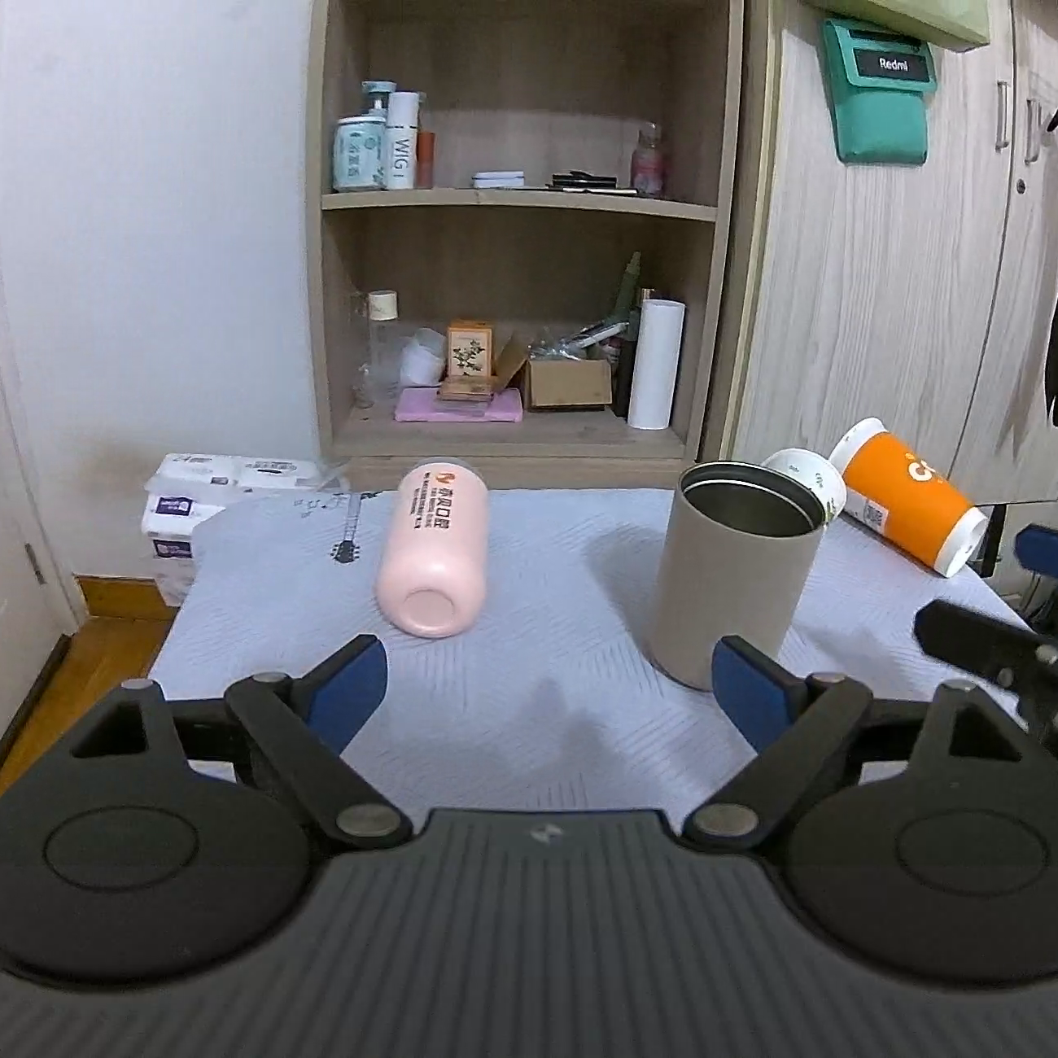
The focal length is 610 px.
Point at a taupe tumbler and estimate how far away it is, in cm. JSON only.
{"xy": [709, 578], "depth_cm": 26.8}
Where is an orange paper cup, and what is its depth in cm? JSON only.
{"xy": [899, 497], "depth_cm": 41.6}
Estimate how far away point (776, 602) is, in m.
0.270
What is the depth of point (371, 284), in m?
0.891
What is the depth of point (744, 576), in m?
0.260
